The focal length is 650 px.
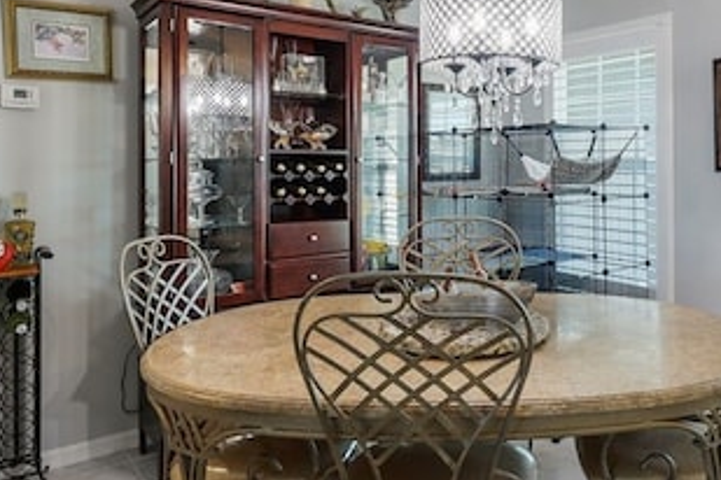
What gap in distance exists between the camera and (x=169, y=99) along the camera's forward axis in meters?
2.78

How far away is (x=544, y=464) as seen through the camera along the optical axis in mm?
2721

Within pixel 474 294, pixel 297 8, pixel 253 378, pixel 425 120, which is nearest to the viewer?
pixel 253 378

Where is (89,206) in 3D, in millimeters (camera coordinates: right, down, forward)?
(-1103, -170, 3098)

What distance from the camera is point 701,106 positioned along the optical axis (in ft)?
9.32

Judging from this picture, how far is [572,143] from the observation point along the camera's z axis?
348 cm

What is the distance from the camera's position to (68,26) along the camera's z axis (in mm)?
2957

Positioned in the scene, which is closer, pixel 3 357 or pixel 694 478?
pixel 694 478

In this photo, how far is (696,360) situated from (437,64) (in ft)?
3.63

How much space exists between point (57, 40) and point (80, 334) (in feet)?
4.06

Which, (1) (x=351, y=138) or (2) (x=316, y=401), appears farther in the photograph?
(1) (x=351, y=138)

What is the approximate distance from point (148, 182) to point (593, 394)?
2265mm

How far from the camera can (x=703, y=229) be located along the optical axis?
9.56ft

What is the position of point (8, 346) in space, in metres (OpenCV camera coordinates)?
(-1.32, 0.39, 2.99)

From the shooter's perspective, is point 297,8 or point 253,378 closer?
point 253,378

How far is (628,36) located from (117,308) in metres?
2.80

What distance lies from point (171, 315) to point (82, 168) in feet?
2.99

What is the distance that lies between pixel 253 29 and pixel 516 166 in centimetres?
163

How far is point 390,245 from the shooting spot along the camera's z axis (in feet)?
11.1

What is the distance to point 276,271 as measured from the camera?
3064mm

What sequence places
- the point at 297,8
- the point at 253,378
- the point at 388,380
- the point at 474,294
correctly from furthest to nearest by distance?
the point at 297,8 → the point at 474,294 → the point at 253,378 → the point at 388,380

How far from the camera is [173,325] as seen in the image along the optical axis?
2626 mm

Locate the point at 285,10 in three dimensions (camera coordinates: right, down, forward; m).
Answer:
(-0.31, -1.03, 2.94)
